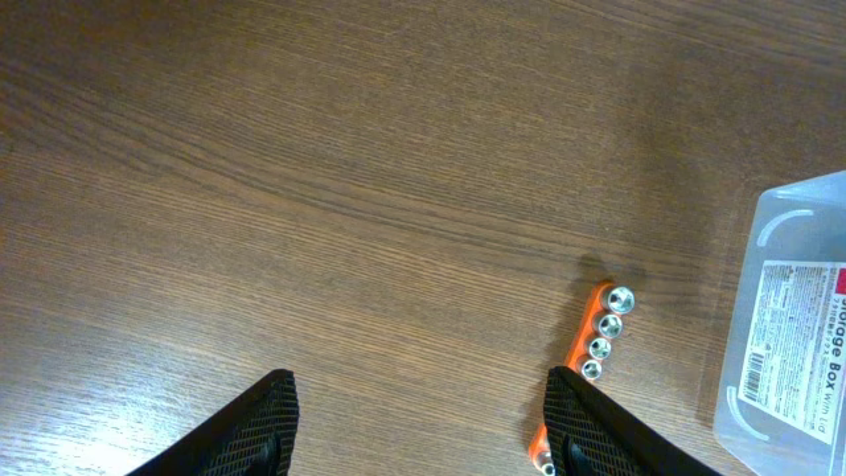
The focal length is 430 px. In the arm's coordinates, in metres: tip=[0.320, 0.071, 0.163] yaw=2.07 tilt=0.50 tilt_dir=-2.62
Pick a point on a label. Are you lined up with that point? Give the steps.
Label: at (795, 358)
Spot straight below the gripper: (425, 304)
Gap right in the image ≈ 0.171 m
Gap up in the image ≈ -0.015 m
Image right, in the arm's axes = (cos(yaw), sin(yaw)) = (cos(2.07), sin(2.07)) = (-0.479, 0.878)
Image up, in the arm's axes = (-sin(yaw), cos(yaw)) = (-0.878, -0.479)
Move = gap right × image right + gap up × image up = 0.171 × (-0.479, 0.878) + (-0.015) × (-0.878, -0.479) = (-0.069, 0.157) m
Target = tip + move = (0.320, 0.071) + (-0.069, 0.157) = (0.251, 0.228) m
Length of the move = √((-0.069)² + 0.157²) = 0.171 m
Lined up (within 0.02 m)? 0.171 ≥ 0.02, so no
